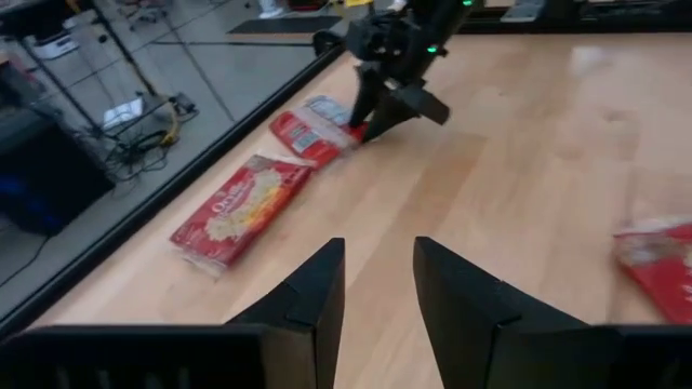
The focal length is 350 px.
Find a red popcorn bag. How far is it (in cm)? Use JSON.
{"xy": [212, 239], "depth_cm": 37.9}
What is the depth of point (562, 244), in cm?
29.2
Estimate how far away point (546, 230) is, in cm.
30.5
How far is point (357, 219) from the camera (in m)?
0.368
